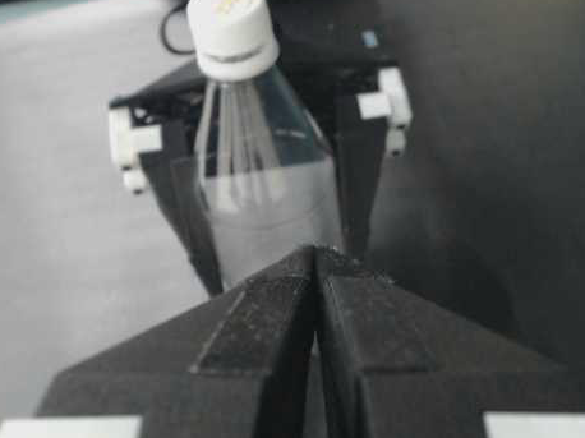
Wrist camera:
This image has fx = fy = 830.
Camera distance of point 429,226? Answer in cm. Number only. 37.0
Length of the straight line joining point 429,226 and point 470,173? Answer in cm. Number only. 3.4
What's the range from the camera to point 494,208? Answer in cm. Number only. 36.6
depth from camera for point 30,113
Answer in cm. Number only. 44.9
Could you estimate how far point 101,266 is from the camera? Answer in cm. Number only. 36.9
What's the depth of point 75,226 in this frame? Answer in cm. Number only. 38.7
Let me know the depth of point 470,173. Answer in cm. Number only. 38.1
